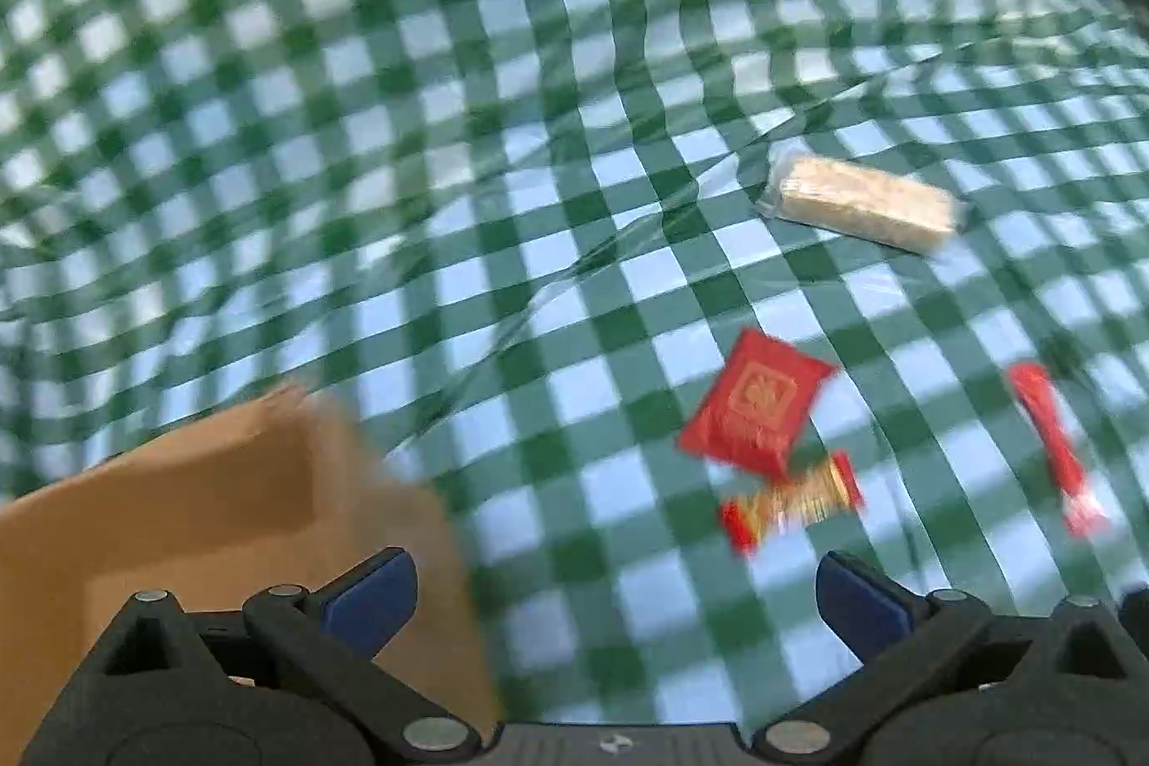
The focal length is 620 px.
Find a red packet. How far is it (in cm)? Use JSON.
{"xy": [750, 418], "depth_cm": 30.2}
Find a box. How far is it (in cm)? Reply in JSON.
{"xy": [263, 493], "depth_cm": 24.3}
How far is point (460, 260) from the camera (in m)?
0.38
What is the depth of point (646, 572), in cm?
28.1
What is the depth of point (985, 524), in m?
0.26
